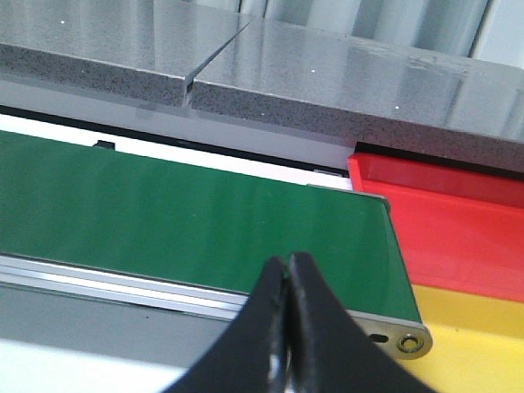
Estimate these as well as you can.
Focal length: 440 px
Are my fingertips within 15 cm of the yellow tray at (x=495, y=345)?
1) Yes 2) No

2

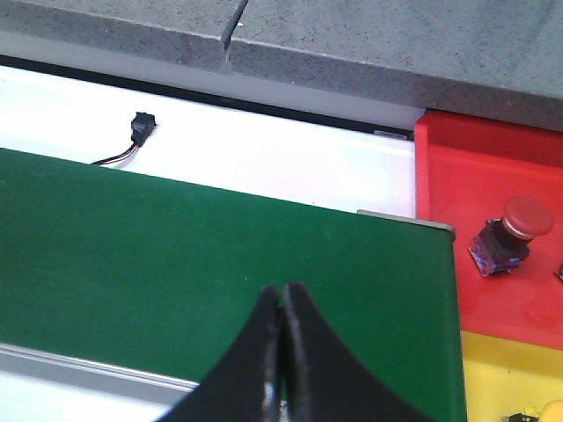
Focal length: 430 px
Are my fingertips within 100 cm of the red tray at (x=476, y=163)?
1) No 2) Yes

2

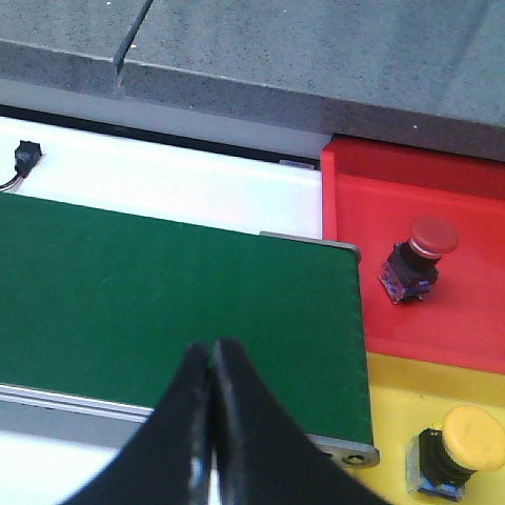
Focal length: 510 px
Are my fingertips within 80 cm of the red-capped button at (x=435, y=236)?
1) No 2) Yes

2

